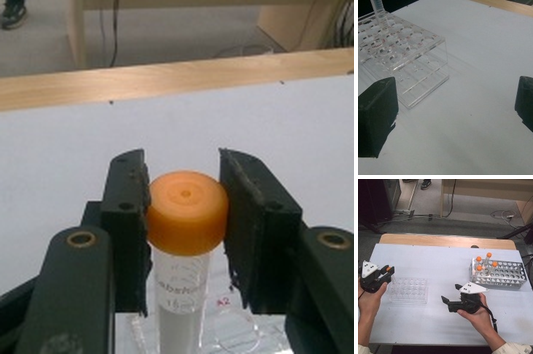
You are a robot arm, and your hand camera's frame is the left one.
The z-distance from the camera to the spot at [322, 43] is 6.0 ft.
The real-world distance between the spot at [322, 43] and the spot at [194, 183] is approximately 6.4 ft.
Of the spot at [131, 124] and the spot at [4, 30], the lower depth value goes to the spot at [131, 124].
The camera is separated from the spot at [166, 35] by 6.9 ft.
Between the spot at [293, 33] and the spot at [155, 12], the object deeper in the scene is the spot at [155, 12].
